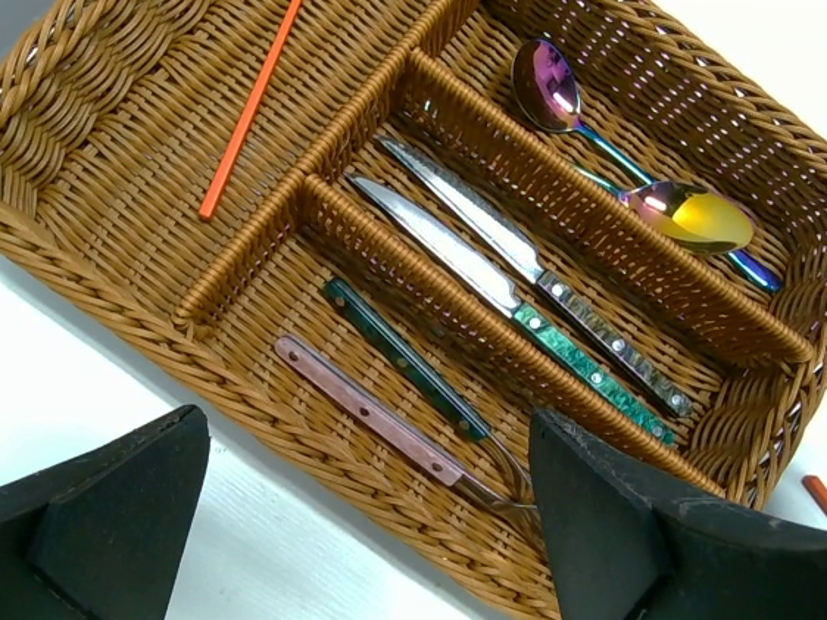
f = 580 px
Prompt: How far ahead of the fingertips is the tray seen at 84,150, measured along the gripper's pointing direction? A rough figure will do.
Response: 187 mm

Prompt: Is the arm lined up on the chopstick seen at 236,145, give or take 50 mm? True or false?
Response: False

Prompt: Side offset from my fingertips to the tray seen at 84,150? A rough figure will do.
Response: Left by 152 mm

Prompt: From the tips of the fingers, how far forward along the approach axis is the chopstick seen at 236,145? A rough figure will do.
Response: 200 mm

